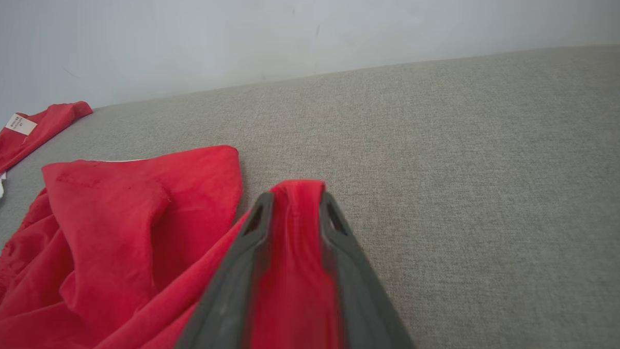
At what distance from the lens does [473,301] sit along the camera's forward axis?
0.129m

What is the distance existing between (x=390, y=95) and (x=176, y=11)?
402 millimetres

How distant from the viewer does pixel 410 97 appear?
0.246 m

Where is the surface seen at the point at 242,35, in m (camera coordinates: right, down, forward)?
(-0.118, -0.245, 0.437)

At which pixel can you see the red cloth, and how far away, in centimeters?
(128, 234), 13.2 centimeters

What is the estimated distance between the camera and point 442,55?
426 millimetres

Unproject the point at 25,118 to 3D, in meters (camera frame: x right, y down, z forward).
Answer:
(-0.453, -0.089, 0.368)

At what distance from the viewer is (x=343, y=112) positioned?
0.815 feet

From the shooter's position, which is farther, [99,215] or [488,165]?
[488,165]

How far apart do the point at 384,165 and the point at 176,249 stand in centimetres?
15.1

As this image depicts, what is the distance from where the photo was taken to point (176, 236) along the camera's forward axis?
0.150m

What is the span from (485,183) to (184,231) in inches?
7.66

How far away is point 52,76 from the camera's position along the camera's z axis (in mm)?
552

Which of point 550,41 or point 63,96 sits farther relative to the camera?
point 63,96

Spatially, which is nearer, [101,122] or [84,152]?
[84,152]

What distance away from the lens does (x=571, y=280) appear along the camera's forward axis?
0.414ft

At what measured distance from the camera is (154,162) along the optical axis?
0.635 ft

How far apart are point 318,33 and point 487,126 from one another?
1.063 feet
